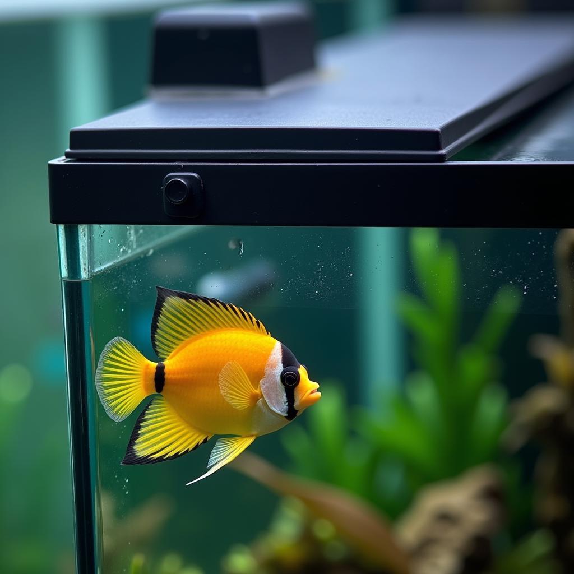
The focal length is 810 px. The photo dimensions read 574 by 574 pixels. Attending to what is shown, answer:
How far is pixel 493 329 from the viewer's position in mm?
1600

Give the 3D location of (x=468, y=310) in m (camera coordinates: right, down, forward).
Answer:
(0.11, 0.01, 0.51)

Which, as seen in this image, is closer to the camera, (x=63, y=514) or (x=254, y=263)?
(x=254, y=263)

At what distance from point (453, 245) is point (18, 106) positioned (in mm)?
1176

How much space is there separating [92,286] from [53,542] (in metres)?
1.20

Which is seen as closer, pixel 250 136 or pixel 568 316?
pixel 250 136

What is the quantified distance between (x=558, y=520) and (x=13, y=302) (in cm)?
107

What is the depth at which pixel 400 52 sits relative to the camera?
1150 mm

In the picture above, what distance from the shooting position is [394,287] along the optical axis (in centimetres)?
60

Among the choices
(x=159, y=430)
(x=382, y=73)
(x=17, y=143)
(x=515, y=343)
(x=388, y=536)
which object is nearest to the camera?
(x=159, y=430)

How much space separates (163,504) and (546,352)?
3.09 feet

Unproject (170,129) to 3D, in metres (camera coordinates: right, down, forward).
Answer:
(-0.07, -0.10, 0.50)

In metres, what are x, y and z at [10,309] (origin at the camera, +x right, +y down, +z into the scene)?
(-0.52, 0.04, 1.55)

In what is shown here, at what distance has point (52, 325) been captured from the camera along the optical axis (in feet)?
5.11

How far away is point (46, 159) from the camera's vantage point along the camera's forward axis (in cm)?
153

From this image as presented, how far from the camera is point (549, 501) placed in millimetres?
1407

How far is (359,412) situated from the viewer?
1.82 m

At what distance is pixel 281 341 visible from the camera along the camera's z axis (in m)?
0.46

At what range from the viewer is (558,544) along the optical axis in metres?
1.43

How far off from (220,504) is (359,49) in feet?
2.44

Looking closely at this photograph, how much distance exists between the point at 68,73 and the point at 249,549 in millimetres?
908

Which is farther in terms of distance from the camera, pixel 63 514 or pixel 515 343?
pixel 515 343

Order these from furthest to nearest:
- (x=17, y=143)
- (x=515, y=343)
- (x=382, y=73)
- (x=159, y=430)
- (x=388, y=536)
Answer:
(x=515, y=343)
(x=17, y=143)
(x=388, y=536)
(x=382, y=73)
(x=159, y=430)
